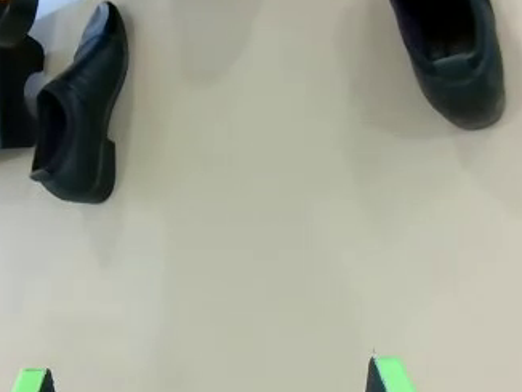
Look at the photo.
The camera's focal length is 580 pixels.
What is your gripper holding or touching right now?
Your gripper isn't holding or touching anything that can be seen.
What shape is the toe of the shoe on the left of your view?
Tapered and rounded
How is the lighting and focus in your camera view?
Bright, but slightly blurry
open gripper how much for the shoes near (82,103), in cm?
9.2 cm.
